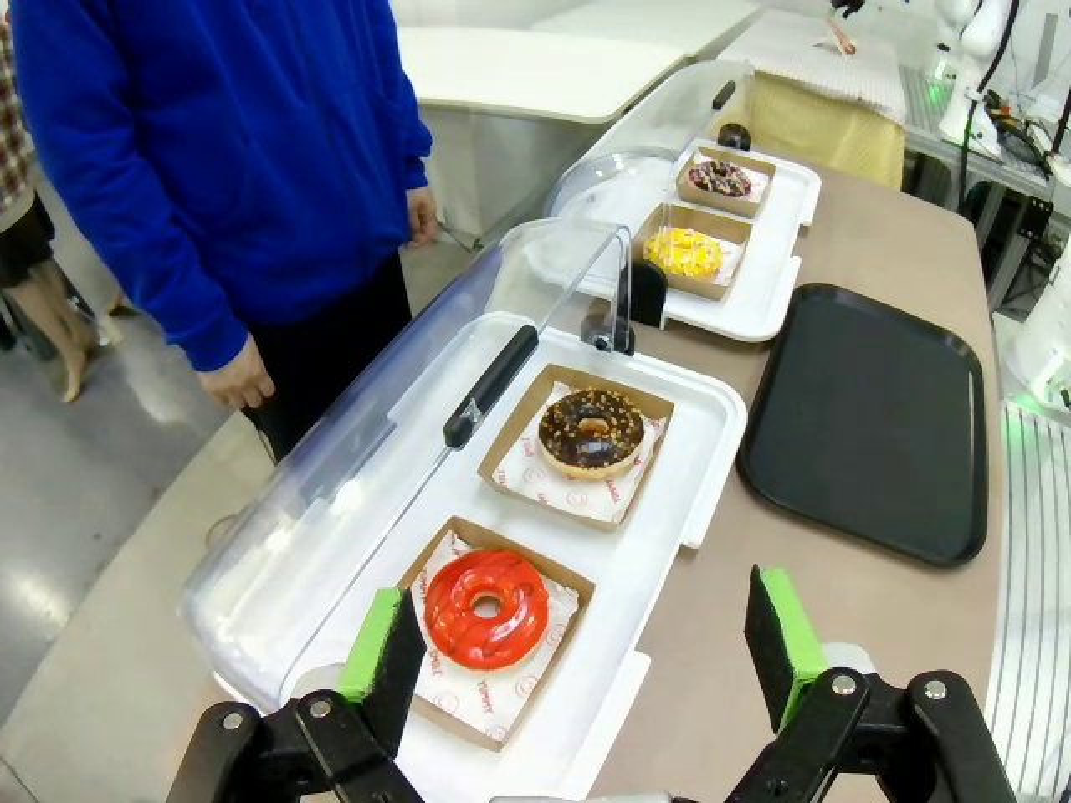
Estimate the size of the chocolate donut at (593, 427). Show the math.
Real size ≈ 9.0 cm
Edges: (539, 434), (641, 434)
Size in the image = 641 − 539 = 102 px
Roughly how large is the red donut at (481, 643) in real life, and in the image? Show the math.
Real size ≈ 8.8 cm
Edges: (425, 609), (548, 609)
Size in the image = 548 − 425 = 123 px
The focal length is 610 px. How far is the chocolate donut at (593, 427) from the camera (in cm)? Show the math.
Distance = focal length × real size / size in the image = 610 × 9.0 / 102 = 53.8 cm
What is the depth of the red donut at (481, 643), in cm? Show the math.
Distance = focal length × real size / size in the image = 610 × 8.8 / 123 = 43.6 cm
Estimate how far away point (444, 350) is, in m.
0.387
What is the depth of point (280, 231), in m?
0.659
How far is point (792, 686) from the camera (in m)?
0.095
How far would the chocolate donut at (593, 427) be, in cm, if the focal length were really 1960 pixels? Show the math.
Distance = focal length × real size / size in the image = 1960 × 9.0 / 102 = 172.9 cm
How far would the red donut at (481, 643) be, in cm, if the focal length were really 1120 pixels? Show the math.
Distance = focal length × real size / size in the image = 1120 × 8.8 / 123 = 80.1 cm
